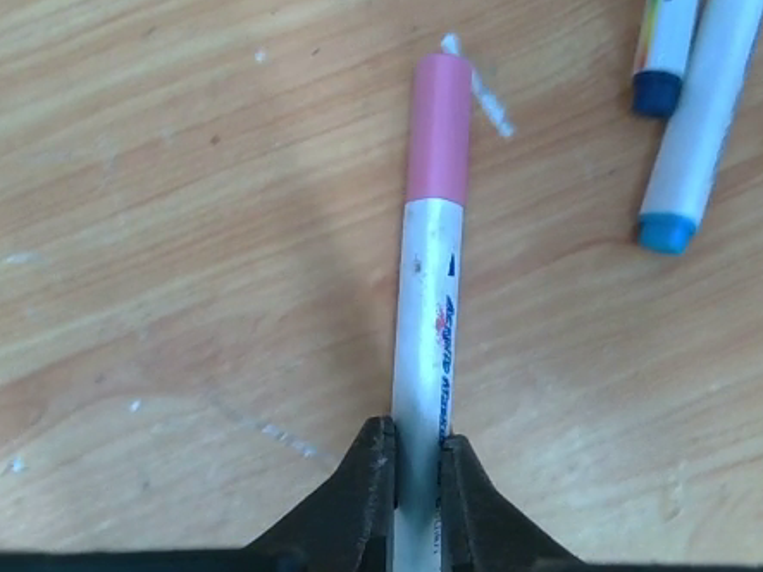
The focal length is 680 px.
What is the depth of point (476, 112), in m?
0.150
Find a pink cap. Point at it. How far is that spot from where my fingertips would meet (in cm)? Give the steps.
Where the fingertips would meet: at (420, 446), depth ≈ 14.9 cm
Pink cap: at (441, 81), depth ≈ 13.8 cm
Ahead = object depth - fingertip depth = 13.8 - 14.9 = -1.1 cm
Right of the fingertips ≈ 0.4 cm
Down from the fingertips ≈ -7.6 cm
Straight-line distance = √(ahead² + right² + down²) = √((-1.1)² + 0.4² + (-7.6)²) = 7.7 cm
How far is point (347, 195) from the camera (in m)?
0.150
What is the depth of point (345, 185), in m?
0.149
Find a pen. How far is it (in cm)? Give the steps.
Pixel: (434, 176)
Edges: (396, 338), (453, 342)
Apparent span = √((453 - 396)² + (342 - 338)²) = 57 px
Actual span ≈ 1.2 cm
Depth = focal length × actual span / apparent span = 680 × 1.2 / 57 = 14.3 cm
